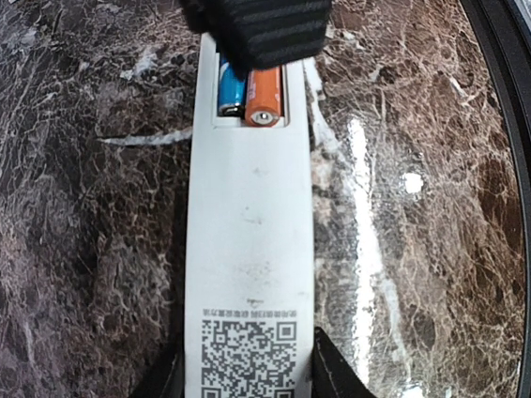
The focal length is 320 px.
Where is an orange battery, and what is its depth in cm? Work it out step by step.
Position in the image: (264, 87)
Opposite edges: (247, 97), (280, 97)
Size in pixels = 280 − 247 = 33 px
Actual size ≈ 1.0 cm
Distance = focal length × actual size ÷ size in pixels = 320 × 1.0 ÷ 33 = 9.7 cm
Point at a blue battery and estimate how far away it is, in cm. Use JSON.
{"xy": [231, 97], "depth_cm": 9.9}
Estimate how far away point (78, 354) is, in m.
0.095
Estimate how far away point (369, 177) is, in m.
0.111
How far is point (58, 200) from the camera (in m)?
0.112
